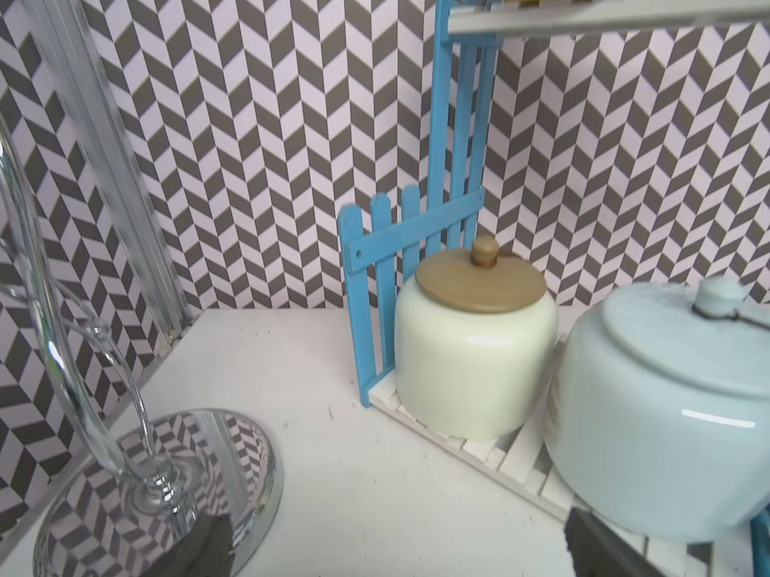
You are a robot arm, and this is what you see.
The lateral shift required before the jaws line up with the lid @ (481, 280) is 7.8 cm to the right.
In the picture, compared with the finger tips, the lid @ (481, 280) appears higher.
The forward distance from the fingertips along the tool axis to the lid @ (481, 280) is 18.5 cm.
